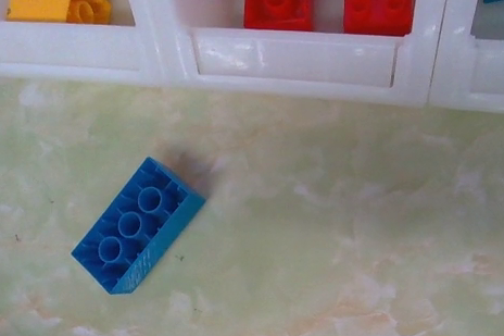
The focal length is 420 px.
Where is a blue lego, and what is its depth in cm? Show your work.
Location: (152, 210)
Edges: (109, 207), (164, 252)
Apparent size = √((164 - 109)² + (252 - 207)²) = 71 px
True size ≈ 3.6 cm
Depth = focal length · true size / apparent size = 420 · 3.6 / 71 = 21.3 cm
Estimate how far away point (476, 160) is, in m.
0.203
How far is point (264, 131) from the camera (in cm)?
22.7
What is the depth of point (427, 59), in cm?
16.8
